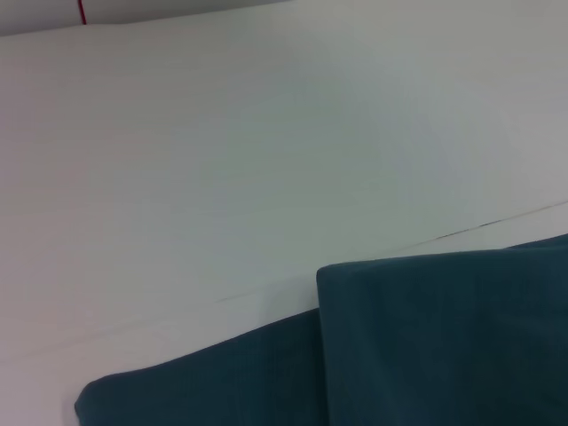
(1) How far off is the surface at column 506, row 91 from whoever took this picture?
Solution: The camera sees the surface at column 506, row 91 at a depth of 0.519 metres.
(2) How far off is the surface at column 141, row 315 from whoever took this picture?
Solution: The camera sees the surface at column 141, row 315 at a depth of 0.298 metres.
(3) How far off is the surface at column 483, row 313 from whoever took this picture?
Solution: The camera sees the surface at column 483, row 313 at a depth of 0.287 metres.
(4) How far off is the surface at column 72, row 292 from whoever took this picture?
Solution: The camera sees the surface at column 72, row 292 at a depth of 0.316 metres.
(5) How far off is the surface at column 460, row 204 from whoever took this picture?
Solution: The camera sees the surface at column 460, row 204 at a depth of 0.371 metres.
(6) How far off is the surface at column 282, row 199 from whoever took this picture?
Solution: The camera sees the surface at column 282, row 199 at a depth of 0.386 metres.
